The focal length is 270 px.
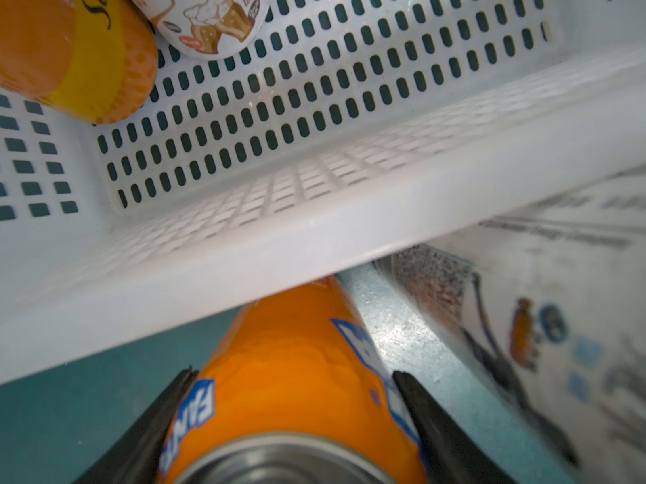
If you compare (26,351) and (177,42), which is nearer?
(26,351)

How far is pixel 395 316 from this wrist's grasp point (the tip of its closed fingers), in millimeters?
89

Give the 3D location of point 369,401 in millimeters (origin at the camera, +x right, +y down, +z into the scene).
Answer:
(10, 34, 64)

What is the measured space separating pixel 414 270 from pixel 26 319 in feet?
0.346

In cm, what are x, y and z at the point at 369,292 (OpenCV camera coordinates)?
(2.6, 2.8, 16.5)

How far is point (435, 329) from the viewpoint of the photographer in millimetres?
90

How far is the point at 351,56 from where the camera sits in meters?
0.145

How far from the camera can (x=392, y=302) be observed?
167mm

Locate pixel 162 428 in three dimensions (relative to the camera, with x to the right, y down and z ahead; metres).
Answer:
(-0.041, 0.044, 0.066)

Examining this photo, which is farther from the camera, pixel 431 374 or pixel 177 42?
pixel 431 374

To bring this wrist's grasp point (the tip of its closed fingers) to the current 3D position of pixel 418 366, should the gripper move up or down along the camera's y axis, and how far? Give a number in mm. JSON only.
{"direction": "down", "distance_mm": 22}

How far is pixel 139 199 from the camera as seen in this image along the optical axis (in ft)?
0.493

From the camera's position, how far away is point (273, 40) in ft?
0.475

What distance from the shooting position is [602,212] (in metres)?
0.048

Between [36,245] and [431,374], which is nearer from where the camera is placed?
[36,245]

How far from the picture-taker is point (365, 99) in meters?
0.149

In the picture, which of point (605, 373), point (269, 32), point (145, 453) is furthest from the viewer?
point (269, 32)

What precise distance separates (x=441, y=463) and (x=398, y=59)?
0.160 metres

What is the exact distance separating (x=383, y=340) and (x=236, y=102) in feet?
0.509

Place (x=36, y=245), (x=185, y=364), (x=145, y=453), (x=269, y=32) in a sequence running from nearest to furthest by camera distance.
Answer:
(x=145, y=453) → (x=36, y=245) → (x=269, y=32) → (x=185, y=364)

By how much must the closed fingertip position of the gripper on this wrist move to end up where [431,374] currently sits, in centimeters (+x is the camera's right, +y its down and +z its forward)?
(7.4, 2.6, 7.7)

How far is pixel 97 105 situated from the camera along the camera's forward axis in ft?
0.386

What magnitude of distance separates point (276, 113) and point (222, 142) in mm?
34

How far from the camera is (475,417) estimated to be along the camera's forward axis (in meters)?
0.177

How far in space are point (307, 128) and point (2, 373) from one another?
14.4 centimetres

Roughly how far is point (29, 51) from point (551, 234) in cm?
15.5

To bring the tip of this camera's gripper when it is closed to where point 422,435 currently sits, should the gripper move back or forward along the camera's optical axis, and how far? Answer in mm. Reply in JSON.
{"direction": "back", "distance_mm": 21}
